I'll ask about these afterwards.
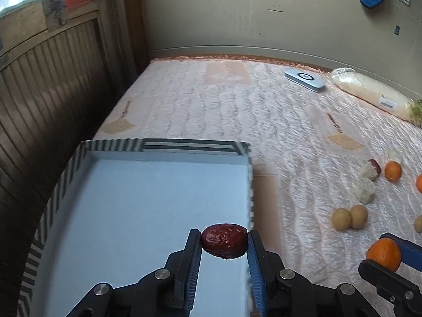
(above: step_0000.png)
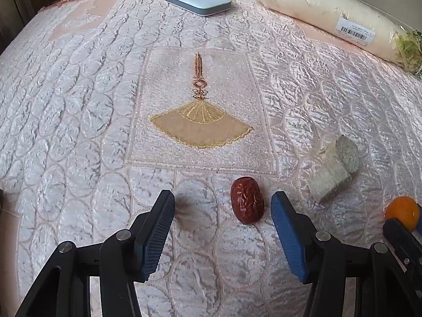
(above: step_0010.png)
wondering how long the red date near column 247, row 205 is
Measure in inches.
~1.1 inches
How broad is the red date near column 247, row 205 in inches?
~0.7 inches
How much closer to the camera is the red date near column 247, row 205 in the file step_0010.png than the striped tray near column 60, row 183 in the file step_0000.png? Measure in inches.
2.8 inches
